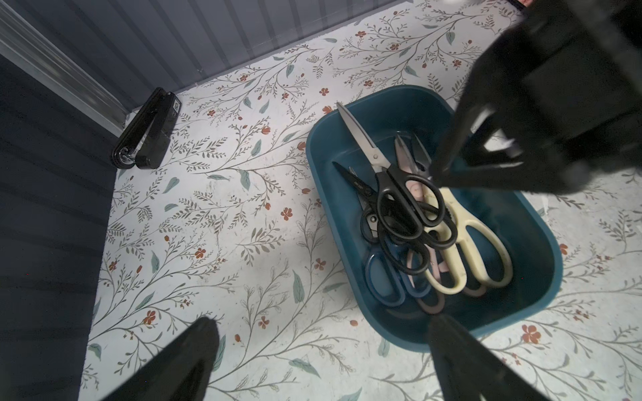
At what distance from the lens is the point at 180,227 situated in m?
0.33

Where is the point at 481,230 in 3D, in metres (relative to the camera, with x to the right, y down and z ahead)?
(0.169, 0.031, 0.235)

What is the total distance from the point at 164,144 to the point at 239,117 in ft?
0.46

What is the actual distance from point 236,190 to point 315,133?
5.97 inches

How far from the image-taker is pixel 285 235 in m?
0.29

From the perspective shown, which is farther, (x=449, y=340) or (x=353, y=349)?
(x=353, y=349)

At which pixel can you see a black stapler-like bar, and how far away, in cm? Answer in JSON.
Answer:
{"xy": [149, 132], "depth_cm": 38.6}

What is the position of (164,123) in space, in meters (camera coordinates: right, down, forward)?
(-0.276, -0.124, 0.395)

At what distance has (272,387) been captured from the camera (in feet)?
0.75

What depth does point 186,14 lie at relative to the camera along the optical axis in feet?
1.35

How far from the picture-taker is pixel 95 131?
0.46 meters

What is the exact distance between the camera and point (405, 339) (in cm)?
17.4

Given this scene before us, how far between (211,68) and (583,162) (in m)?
0.59

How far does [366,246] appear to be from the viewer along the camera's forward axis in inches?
10.34

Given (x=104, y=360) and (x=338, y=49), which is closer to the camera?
(x=104, y=360)

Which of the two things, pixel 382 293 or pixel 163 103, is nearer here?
pixel 382 293

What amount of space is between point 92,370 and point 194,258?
16.3 cm

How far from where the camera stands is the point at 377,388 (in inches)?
8.35
